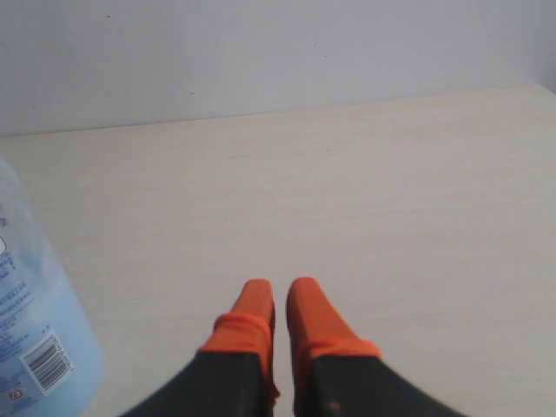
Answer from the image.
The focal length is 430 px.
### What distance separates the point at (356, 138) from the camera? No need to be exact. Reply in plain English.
0.59 m, roughly.

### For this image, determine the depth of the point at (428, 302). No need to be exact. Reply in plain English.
About 0.34 m from the camera.

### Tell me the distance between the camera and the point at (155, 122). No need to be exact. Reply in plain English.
Estimated at 0.68 m.

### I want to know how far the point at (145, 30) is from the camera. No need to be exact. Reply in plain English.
The camera is 0.61 m from the point at (145, 30).

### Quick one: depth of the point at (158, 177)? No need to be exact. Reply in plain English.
I'd say 0.54 m.

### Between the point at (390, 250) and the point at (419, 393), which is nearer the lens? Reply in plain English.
That would be the point at (419, 393).

